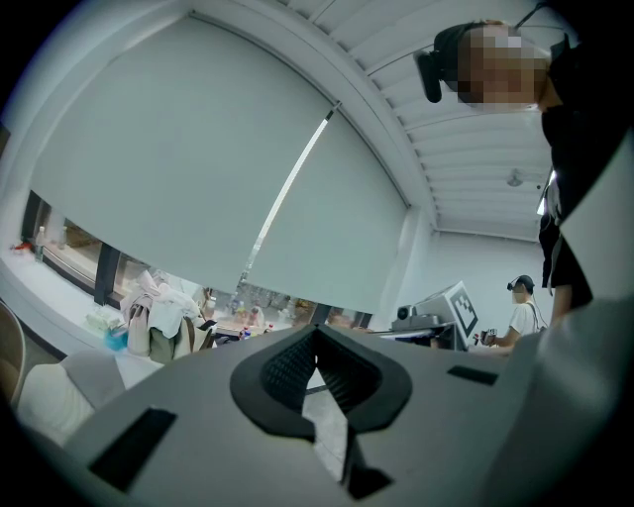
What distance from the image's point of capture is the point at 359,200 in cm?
142.0

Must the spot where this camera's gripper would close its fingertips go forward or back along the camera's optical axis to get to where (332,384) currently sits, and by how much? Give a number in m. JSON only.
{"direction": "back", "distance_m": 0.026}

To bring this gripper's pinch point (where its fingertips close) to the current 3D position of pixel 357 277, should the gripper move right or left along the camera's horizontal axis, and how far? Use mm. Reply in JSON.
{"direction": "right", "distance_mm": 418}

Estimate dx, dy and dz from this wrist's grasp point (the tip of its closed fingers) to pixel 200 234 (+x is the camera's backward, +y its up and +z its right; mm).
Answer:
(-578, 160, -638)

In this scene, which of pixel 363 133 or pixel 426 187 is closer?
pixel 363 133

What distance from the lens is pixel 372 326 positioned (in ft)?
6.322

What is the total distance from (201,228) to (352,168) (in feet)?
4.368

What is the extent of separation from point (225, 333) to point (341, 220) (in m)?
1.295

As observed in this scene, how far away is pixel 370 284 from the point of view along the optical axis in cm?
175.9

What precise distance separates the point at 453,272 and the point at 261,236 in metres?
3.341

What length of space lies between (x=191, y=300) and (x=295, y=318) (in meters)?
1.062

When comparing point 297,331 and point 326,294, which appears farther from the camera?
point 326,294

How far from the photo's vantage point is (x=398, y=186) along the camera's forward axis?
191.4 cm

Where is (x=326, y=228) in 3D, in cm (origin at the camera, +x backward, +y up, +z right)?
(-120.8, 20.9, 7.5)

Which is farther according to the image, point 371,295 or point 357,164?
point 371,295

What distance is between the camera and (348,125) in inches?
47.62

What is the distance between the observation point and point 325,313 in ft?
4.701

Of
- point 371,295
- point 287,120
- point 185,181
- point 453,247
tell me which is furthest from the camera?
point 453,247

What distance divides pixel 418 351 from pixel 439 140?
7.648ft

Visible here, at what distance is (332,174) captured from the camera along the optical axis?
1.173 meters

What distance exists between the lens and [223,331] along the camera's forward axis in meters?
0.902

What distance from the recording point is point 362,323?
1.923 m

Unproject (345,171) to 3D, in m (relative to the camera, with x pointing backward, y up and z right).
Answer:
(-1.256, 0.751, 0.256)

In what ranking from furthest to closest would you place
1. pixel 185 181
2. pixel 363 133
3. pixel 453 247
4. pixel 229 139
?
pixel 453 247 → pixel 363 133 → pixel 229 139 → pixel 185 181

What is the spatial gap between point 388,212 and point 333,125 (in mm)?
1235

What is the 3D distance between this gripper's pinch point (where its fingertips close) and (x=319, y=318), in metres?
1.459

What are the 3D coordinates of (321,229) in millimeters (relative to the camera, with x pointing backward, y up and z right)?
(-1178, 196, 34)
